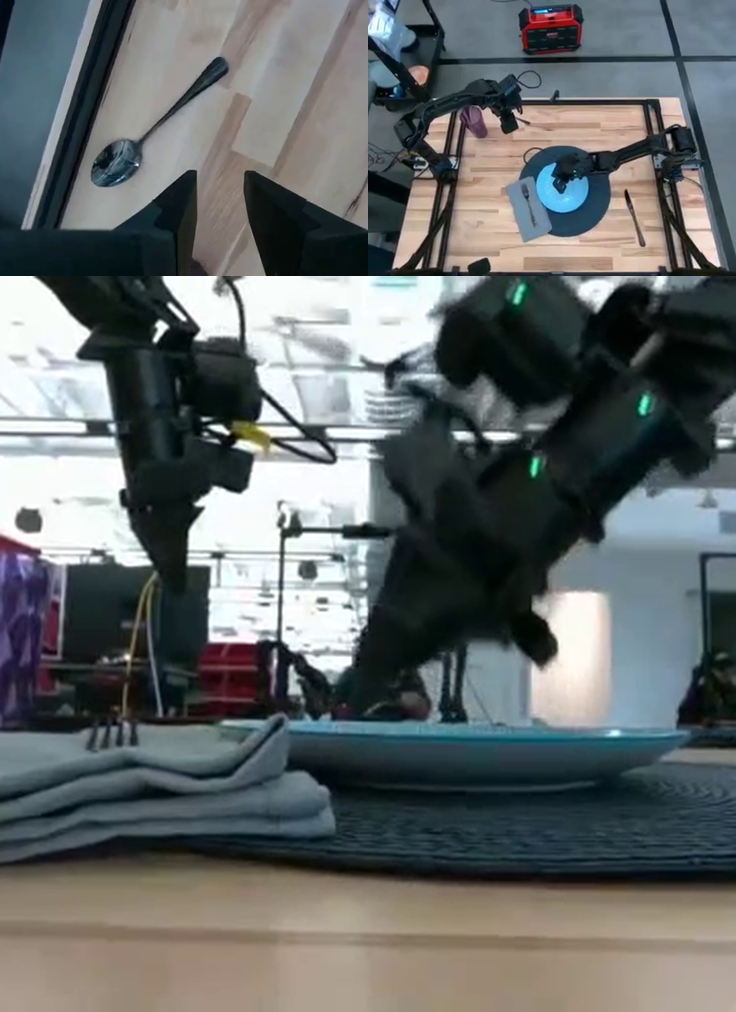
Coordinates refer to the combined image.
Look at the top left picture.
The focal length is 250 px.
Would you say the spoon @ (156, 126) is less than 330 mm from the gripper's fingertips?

yes

